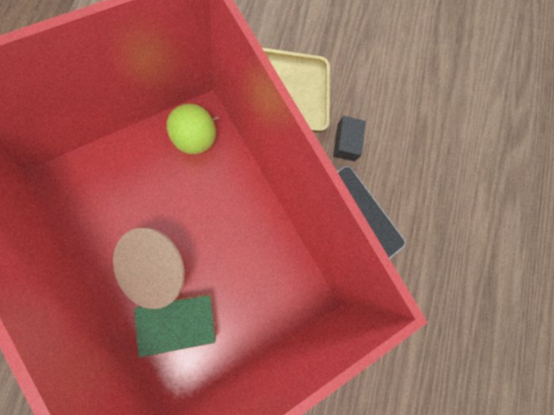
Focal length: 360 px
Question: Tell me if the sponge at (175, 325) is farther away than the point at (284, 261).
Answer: No

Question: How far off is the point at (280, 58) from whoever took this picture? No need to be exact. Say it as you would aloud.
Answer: Twenty-four inches

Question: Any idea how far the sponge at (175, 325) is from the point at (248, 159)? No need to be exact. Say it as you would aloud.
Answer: Ten inches

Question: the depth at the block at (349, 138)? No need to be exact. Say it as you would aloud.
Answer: Twenty-two inches

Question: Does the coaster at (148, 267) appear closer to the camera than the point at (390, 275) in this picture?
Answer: No

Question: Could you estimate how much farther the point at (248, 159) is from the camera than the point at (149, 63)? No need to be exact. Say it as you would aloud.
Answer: Five inches

